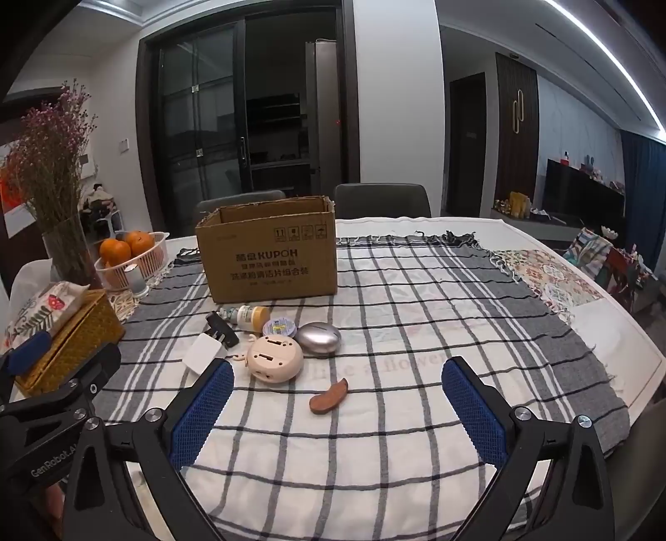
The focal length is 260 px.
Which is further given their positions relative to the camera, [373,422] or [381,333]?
[381,333]

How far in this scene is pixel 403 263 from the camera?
0.555 m

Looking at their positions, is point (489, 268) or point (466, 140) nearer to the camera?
point (489, 268)

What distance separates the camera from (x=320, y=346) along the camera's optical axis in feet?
1.064

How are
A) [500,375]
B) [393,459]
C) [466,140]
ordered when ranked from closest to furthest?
[393,459] → [500,375] → [466,140]

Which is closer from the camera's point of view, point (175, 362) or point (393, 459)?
point (393, 459)

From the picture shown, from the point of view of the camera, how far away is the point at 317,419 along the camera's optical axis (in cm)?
25.2

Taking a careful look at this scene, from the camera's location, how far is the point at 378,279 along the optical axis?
50.0 centimetres

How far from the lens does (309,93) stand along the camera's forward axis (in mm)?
1409

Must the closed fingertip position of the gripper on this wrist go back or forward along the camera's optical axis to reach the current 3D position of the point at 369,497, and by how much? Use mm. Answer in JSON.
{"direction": "forward", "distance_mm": 43}

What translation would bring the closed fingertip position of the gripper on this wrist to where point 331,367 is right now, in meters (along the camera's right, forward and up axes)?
(-0.009, 0.188, -0.067)

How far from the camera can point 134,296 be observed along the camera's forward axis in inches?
18.60

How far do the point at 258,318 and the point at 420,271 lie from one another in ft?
1.116

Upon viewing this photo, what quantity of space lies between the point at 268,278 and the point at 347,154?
1368mm

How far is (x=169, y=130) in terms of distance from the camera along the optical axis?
128.7cm

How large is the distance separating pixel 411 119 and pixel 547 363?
1611 millimetres

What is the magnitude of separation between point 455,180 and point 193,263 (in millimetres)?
3476

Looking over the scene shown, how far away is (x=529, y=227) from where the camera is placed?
213.7cm

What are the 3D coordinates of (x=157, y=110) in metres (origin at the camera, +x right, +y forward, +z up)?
(-1.299, 1.175, 1.274)

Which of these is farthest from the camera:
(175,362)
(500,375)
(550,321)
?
(550,321)

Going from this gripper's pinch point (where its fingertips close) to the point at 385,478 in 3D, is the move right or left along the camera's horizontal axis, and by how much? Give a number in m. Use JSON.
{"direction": "right", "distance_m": 0.045}

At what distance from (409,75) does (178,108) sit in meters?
1.578

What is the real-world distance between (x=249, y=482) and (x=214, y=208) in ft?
2.869

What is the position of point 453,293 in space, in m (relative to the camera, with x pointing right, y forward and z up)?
(0.217, 0.445, -0.013)

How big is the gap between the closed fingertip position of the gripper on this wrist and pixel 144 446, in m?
0.100

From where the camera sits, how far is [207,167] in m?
1.488

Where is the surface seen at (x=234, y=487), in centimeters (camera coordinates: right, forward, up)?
(-9.9, 17.6, -19.3)
